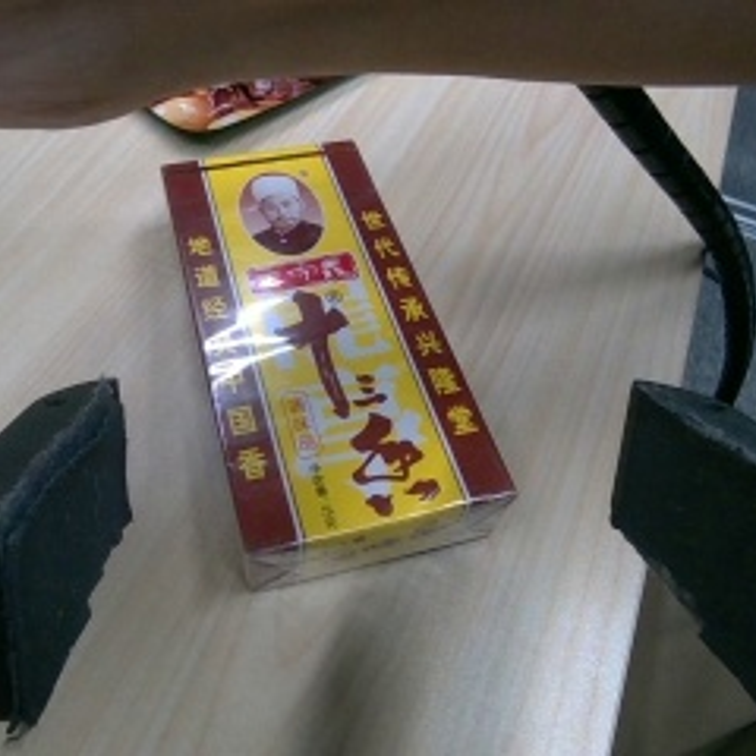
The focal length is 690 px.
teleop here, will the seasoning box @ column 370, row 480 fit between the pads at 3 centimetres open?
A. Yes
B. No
B
